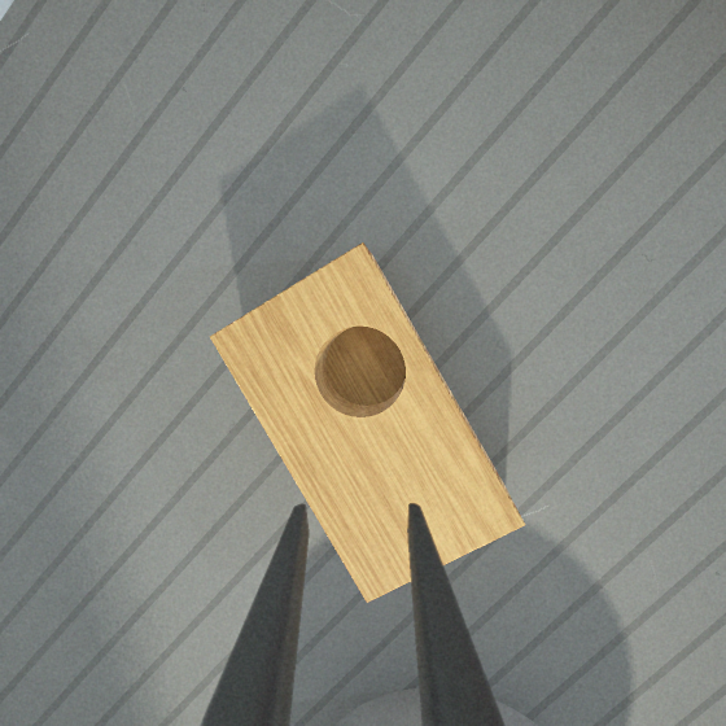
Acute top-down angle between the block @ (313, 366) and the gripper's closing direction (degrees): 60 deg
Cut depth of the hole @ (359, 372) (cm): 2.6 centimeters
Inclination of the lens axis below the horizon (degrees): 82 deg
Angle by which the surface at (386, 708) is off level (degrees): 85 deg
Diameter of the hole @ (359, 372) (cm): 3.8 centimeters
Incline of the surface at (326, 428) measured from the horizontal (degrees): 0 deg
